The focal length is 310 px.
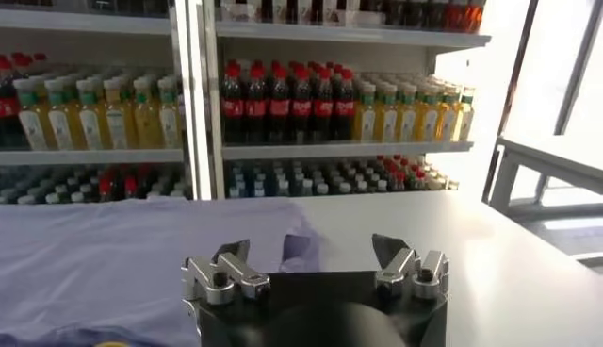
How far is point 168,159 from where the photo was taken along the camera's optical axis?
36.74 inches

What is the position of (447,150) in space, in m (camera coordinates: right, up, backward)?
(0.498, 0.094, -1.091)

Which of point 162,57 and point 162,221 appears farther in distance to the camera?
point 162,57

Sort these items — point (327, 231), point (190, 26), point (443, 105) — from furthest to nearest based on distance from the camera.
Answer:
1. point (443, 105)
2. point (190, 26)
3. point (327, 231)

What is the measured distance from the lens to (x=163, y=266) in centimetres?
32.3

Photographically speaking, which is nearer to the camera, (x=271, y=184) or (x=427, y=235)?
(x=427, y=235)

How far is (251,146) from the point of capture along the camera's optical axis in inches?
37.92

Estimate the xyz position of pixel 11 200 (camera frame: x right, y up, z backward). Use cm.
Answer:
(-89.5, -7.1, -94.6)

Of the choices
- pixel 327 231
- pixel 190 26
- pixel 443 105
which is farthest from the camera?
pixel 443 105

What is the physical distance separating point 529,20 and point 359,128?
569 mm

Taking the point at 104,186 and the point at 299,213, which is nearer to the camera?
the point at 299,213

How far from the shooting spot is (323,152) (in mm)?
1008

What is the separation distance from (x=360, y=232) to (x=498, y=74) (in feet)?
3.25

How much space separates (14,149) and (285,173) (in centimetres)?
78.8

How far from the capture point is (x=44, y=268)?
313mm

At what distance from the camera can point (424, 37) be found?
38.18 inches

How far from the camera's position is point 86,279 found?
0.30 meters

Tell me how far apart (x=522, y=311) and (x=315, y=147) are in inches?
30.06

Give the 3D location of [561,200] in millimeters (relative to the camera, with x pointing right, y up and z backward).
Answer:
(1802, -163, -2179)

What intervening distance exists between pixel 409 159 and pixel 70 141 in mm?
1155

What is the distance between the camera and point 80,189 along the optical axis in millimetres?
1001

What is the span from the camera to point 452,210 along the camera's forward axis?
46.9 cm

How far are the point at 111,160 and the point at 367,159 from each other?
2.998 feet
